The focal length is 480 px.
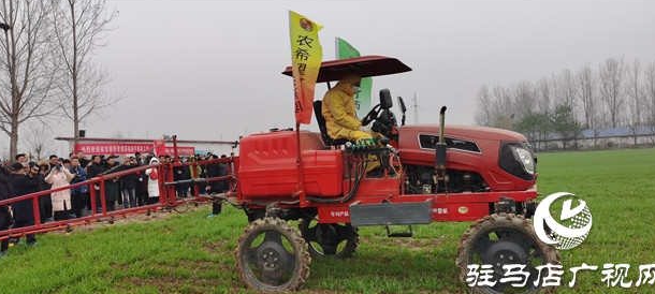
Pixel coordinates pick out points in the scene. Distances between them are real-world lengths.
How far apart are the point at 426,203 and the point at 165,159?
4.63 metres

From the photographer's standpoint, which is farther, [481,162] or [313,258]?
[313,258]

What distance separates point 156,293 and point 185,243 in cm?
306

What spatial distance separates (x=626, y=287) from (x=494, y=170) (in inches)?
74.3

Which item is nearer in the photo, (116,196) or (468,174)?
(468,174)

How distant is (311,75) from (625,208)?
28.5 ft

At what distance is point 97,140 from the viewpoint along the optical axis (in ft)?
79.6

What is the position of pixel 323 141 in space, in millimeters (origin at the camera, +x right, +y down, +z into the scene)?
(-49, -78, 6306)

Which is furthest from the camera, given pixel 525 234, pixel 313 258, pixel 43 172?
pixel 43 172

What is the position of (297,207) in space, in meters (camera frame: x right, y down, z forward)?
(-0.37, 0.77, 6.06)

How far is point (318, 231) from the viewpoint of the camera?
7380mm

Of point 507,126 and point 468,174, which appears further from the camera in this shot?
point 507,126

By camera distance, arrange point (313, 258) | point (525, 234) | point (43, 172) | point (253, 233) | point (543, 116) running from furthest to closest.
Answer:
point (543, 116) > point (43, 172) > point (313, 258) > point (253, 233) > point (525, 234)

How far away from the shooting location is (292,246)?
5477 millimetres

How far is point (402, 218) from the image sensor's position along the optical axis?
5.25 meters

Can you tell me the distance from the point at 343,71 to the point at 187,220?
723 cm

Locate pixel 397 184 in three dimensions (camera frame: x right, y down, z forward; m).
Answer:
(0.82, 0.43, 5.53)

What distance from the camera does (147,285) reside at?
6.01 metres

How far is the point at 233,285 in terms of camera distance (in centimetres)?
593

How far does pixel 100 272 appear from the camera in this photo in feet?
22.0

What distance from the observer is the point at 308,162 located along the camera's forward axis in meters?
5.69

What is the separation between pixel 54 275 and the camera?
6490 millimetres

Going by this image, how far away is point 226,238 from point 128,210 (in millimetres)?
2861
